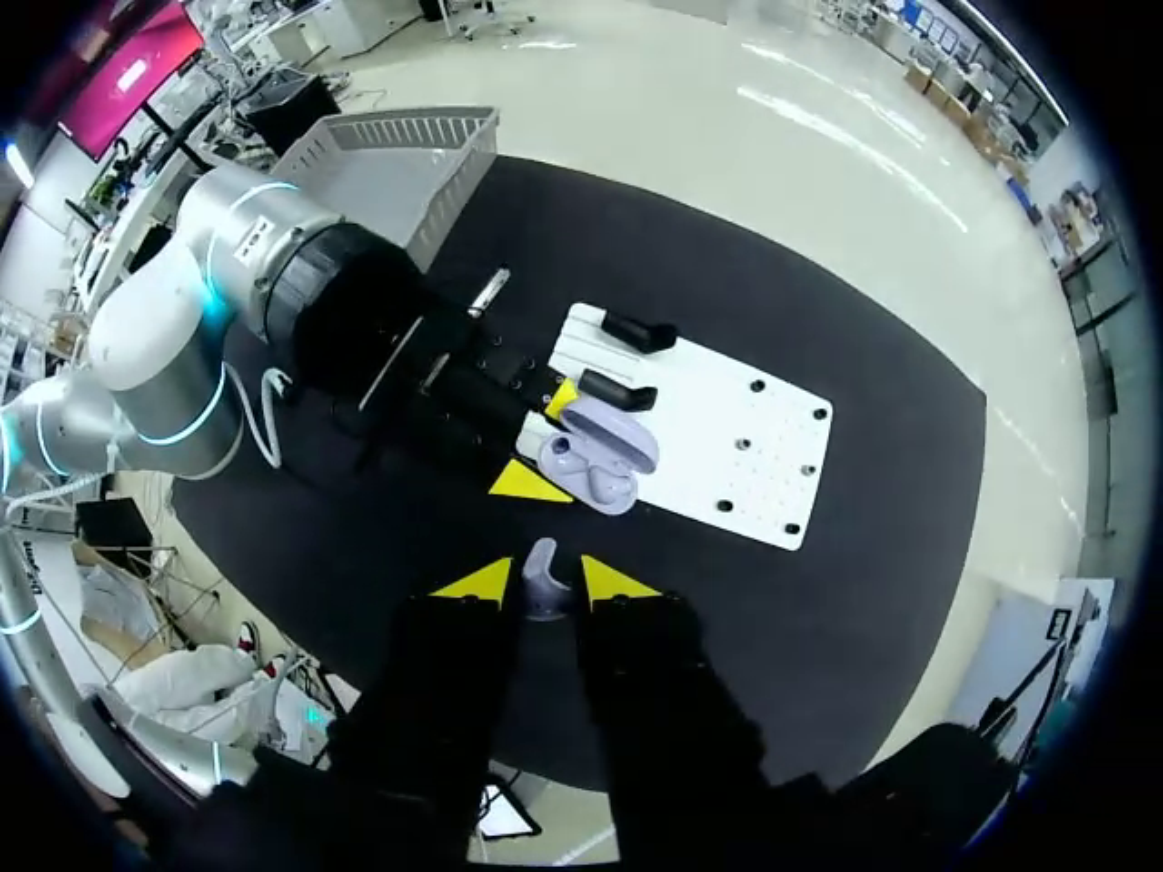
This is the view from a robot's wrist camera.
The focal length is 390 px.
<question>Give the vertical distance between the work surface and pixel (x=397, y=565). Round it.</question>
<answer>It's 0.00 m up.</answer>
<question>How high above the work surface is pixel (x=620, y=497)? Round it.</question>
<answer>It's 0.17 m up.</answer>
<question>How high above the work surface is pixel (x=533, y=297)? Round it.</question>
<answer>It's 0.00 m up.</answer>
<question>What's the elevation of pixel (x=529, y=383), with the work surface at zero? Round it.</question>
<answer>It's 0.17 m up.</answer>
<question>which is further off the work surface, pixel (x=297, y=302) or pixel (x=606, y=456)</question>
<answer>Pixel (x=297, y=302) is higher.</answer>
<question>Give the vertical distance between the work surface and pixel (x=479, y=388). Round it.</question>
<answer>It's 0.17 m up.</answer>
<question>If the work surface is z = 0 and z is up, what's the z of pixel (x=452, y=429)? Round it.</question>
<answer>It's 0.17 m up.</answer>
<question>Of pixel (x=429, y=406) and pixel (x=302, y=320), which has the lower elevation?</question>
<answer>Pixel (x=429, y=406) is lower.</answer>
